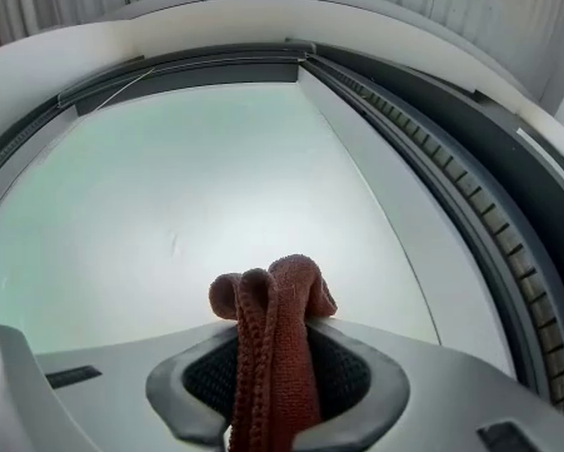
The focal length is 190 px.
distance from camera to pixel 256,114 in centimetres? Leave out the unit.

31.8

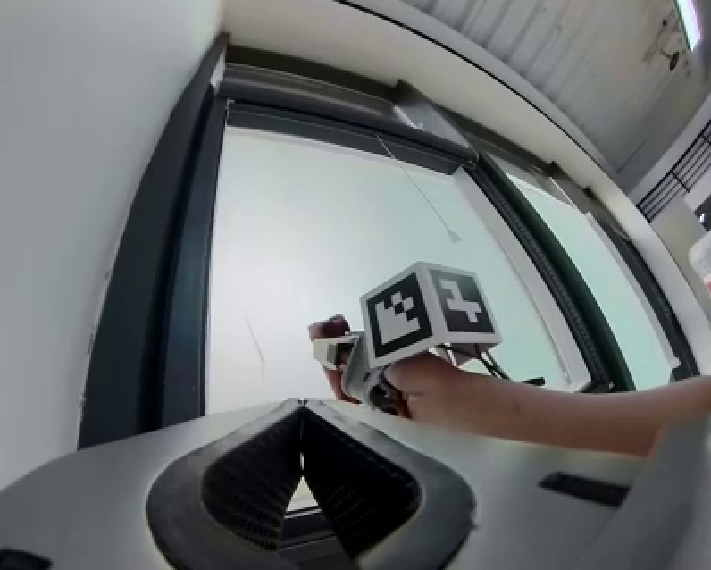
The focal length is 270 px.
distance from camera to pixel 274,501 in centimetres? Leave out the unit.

8.5

